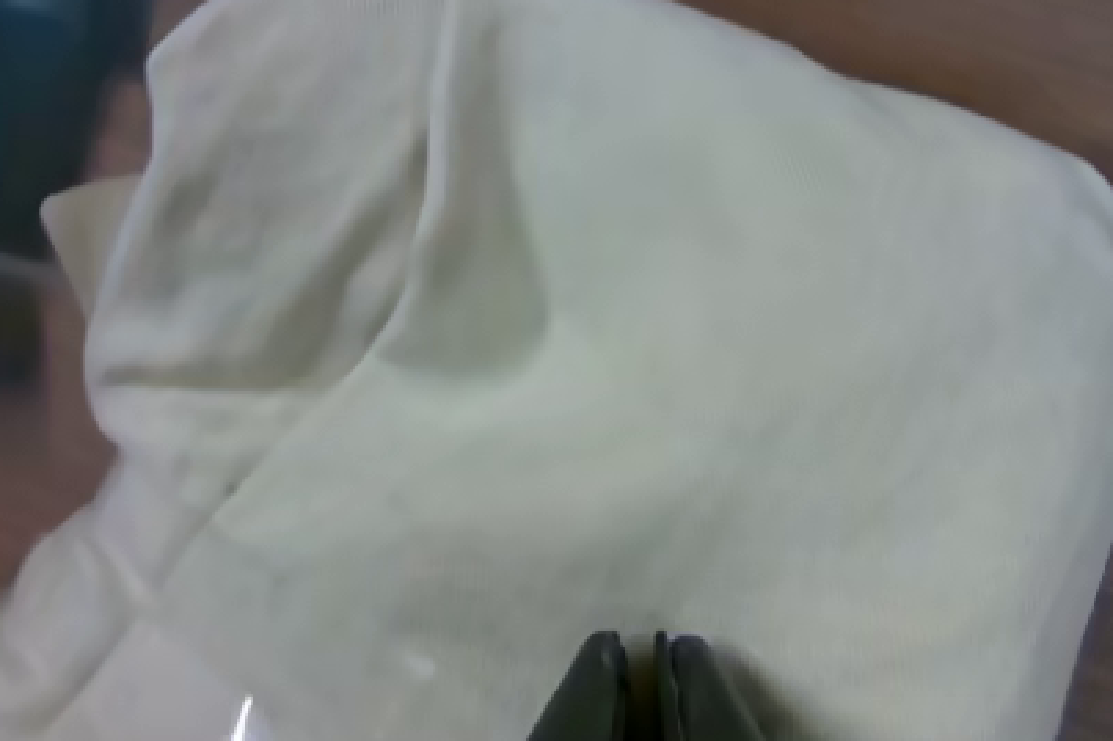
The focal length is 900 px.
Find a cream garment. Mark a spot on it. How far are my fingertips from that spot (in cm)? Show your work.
Where the fingertips would meet: at (659, 674), depth ≈ 9.5 cm
Cream garment: at (618, 326), depth ≈ 10.7 cm
Ahead = object depth - fingertip depth = 10.7 - 9.5 = 1.2 cm
Right of the fingertips ≈ -0.5 cm
Down from the fingertips ≈ -3.7 cm
Distance = √(ahead² + right² + down²) = √(1.2² + (-0.5)² + (-3.7)²) = 3.9 cm
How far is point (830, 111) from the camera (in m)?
0.105
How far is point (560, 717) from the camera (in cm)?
7.2
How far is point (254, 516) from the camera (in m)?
0.112
